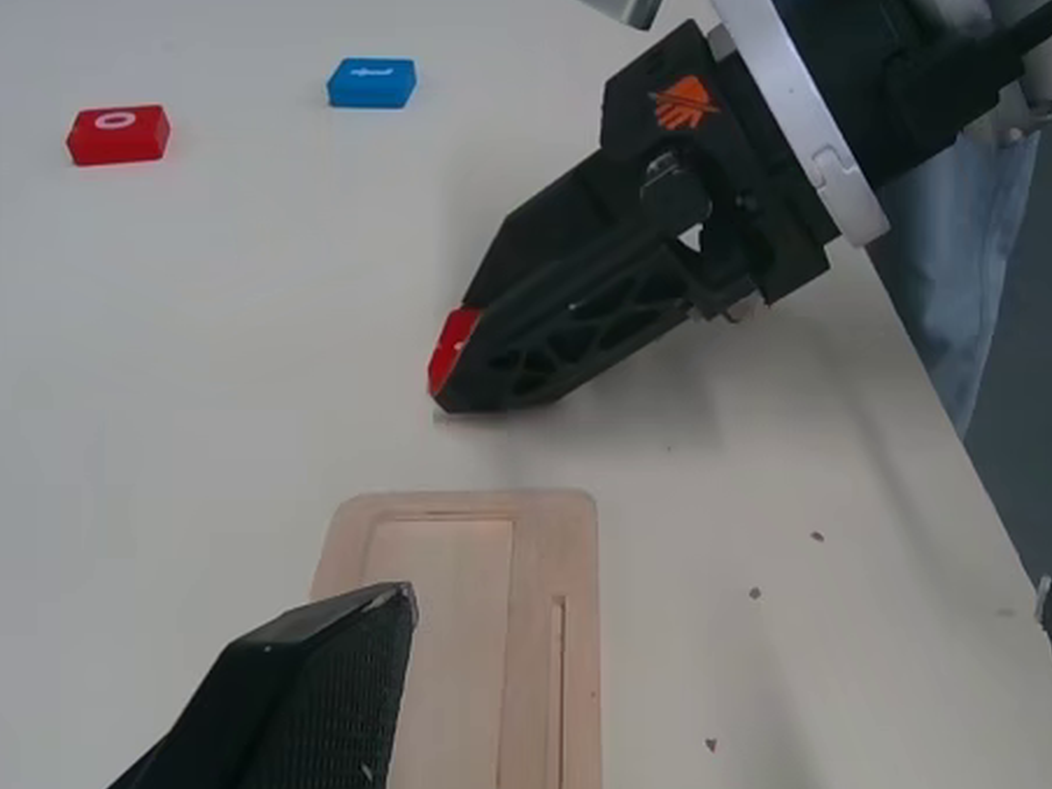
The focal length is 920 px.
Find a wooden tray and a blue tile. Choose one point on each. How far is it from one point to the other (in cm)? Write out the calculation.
Wooden tray: pixel (494, 787), depth: about 18.1 cm
Blue tile: pixel (380, 84), depth: about 41.0 cm
Offset in the image plane: about 26.8 cm
Depth offset = 41.0 - 18.1 = 22.9 cm
Straight-line distance = sqrt(offset in the image plane^2 + depth offset^2) = sqrt(26.8^2 + 22.9^2) = 35.3 cm
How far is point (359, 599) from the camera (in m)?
0.096
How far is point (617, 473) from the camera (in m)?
0.245
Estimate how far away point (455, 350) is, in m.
0.249
